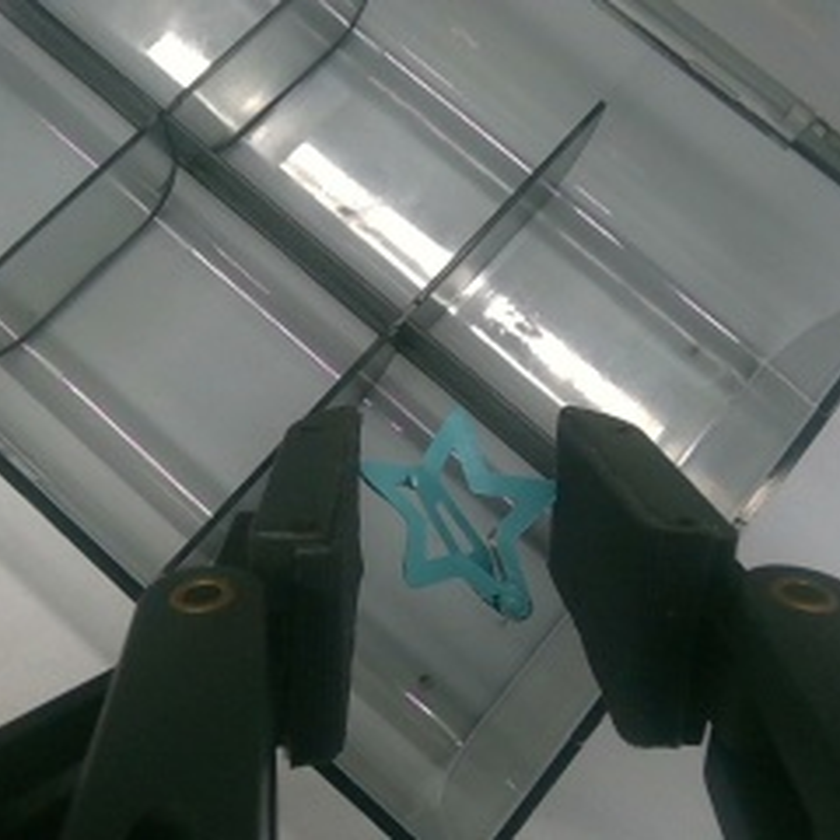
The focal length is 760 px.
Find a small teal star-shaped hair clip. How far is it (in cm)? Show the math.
Location: (484, 561)
Opposite edges: (431, 449), (528, 616)
Apparent size = sqrt((528 - 431)^2 + (616 - 449)^2) = 193 px
Actual size: about 2.2 cm
Depth = focal length * actual size / apparent size = 760 * 2.2 / 193 = 8.7 cm
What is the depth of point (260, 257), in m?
0.16
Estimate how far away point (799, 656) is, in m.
0.06
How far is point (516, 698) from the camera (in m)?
0.14
